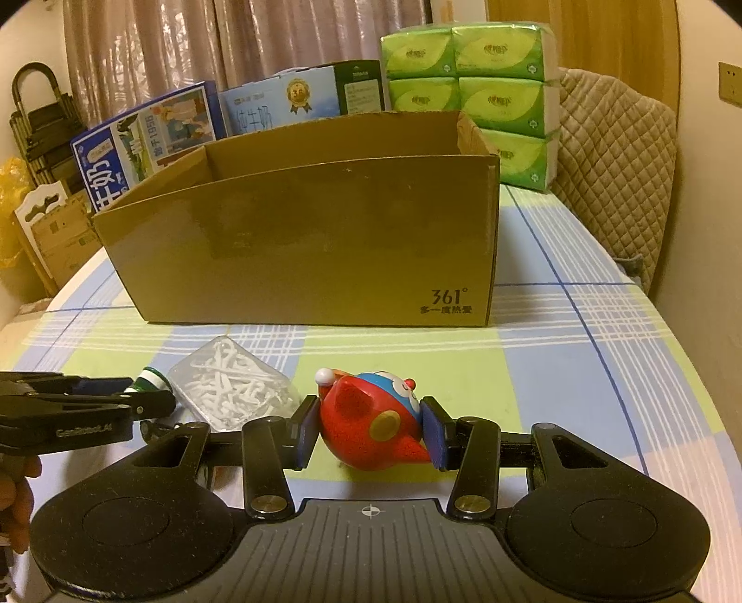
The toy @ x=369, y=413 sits 11.5 cm from the camera.
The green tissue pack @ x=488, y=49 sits 34.0 cm from the camera.
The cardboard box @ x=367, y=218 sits 20.2 cm from the camera.
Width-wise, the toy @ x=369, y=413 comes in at 3.6 cm.
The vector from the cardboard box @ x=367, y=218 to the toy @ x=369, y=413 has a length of 12.6 cm.
